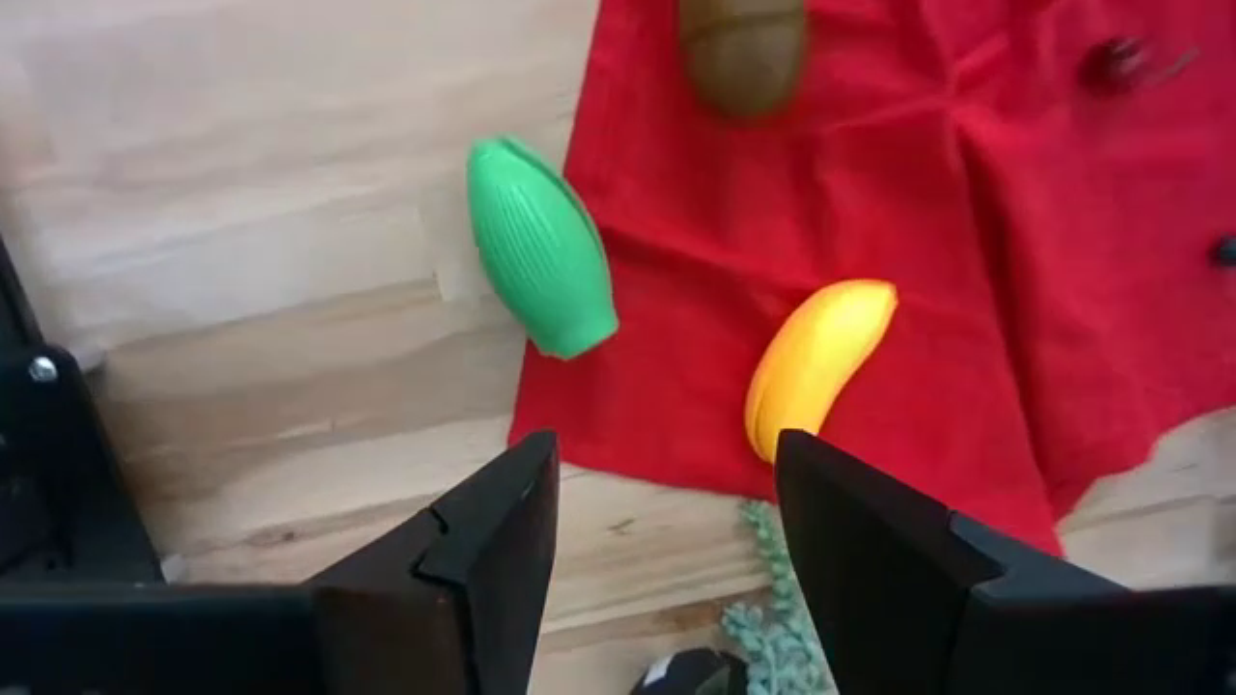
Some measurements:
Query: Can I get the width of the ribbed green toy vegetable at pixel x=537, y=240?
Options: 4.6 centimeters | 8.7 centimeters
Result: 4.6 centimeters
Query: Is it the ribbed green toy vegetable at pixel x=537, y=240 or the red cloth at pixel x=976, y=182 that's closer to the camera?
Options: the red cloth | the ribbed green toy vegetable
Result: the ribbed green toy vegetable
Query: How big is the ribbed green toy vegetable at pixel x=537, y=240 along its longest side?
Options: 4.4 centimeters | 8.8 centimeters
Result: 8.8 centimeters
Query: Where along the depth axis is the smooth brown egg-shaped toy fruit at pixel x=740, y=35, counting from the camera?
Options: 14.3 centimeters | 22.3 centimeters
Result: 22.3 centimeters
